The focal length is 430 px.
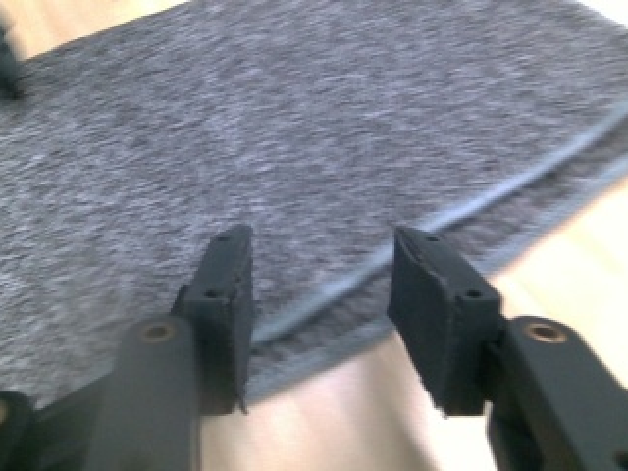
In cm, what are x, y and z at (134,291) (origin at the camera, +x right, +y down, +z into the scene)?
(-4.4, 1.4, 10.2)

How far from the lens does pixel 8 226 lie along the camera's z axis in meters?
0.13

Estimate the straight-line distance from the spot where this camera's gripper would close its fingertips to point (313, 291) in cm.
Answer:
1.2

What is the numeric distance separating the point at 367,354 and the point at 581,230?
0.08 meters

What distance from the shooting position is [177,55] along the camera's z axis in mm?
169

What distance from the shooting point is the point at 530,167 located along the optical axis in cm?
14.8

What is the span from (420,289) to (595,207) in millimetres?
94

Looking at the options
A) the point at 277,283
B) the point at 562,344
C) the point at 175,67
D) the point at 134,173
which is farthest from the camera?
the point at 175,67

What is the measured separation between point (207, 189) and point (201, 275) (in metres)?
0.07

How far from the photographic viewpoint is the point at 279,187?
13.9 centimetres

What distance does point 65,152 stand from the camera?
144mm

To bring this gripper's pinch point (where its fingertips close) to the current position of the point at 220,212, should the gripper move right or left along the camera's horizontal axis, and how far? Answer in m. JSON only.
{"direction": "left", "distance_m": 0.031}

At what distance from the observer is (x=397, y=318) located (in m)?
0.09

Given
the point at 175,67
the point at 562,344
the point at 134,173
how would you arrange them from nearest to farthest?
the point at 562,344 → the point at 134,173 → the point at 175,67

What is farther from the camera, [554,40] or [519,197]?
[554,40]

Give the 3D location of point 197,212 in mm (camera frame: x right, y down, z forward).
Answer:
(-37, -7, 131)

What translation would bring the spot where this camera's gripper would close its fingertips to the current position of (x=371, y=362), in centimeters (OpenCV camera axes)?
(1.3, 2.6, -0.4)

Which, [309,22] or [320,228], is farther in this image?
[309,22]

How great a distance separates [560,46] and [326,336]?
160 mm

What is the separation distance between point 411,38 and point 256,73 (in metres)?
0.07

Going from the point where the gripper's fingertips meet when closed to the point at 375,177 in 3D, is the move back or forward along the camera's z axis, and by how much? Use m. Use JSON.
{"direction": "forward", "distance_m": 0.030}

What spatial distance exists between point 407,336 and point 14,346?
0.336 ft

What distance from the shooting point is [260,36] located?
0.18 m

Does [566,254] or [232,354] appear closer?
[232,354]

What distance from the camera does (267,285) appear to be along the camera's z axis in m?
0.12

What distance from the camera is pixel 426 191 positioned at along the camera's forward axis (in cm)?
14.1

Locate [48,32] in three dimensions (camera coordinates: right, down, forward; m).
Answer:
(-0.118, -0.090, 0.180)
